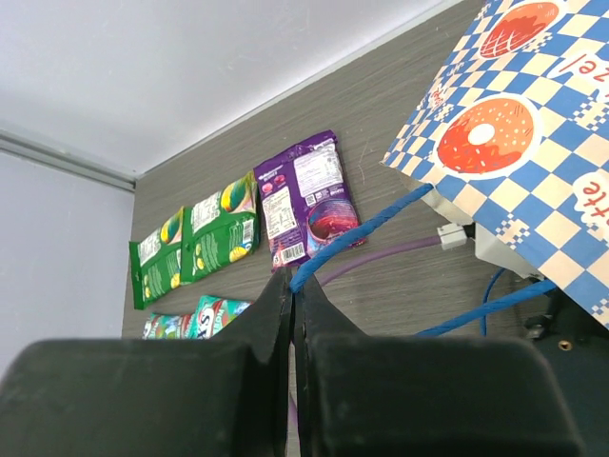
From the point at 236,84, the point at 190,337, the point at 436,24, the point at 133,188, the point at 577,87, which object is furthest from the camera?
the point at 133,188

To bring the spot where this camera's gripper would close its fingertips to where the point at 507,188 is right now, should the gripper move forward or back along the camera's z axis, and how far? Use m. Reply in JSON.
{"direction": "forward", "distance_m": 0.022}

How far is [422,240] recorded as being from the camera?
395 millimetres

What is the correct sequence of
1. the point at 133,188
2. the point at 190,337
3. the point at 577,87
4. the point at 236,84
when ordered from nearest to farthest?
the point at 577,87 → the point at 190,337 → the point at 236,84 → the point at 133,188

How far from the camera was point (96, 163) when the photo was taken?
78.5 centimetres

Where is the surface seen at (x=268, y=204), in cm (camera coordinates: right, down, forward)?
(-4.2, -3.9, 51.3)

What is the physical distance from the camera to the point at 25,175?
2.285 feet

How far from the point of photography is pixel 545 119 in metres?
0.172

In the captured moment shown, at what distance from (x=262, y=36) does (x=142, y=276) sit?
45.4cm

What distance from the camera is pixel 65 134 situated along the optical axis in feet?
2.271

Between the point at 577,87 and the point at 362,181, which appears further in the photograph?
the point at 362,181

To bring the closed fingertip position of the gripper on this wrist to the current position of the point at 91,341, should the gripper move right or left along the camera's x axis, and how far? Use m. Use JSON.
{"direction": "left", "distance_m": 0.017}

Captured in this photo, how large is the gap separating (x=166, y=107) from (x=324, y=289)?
1.369 ft

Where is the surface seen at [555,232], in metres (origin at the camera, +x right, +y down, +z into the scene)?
(0.112, 0.000, 0.162)

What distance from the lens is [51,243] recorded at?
70.9cm

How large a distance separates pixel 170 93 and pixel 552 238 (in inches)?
23.20

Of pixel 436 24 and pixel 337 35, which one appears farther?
pixel 337 35

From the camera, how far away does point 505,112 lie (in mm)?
185

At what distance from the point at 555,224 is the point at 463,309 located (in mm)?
215

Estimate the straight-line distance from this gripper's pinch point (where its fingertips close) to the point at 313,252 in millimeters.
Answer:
309

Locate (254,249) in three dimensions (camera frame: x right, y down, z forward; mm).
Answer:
(-64, 24, 536)

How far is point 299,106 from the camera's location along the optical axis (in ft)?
1.846

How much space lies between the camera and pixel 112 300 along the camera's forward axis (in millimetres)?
776

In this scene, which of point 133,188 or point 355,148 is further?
point 133,188

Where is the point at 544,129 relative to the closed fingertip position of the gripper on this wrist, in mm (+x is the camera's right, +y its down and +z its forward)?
(115, -66, 21)

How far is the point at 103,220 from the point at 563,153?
2.738ft

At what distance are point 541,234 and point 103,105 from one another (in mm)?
666
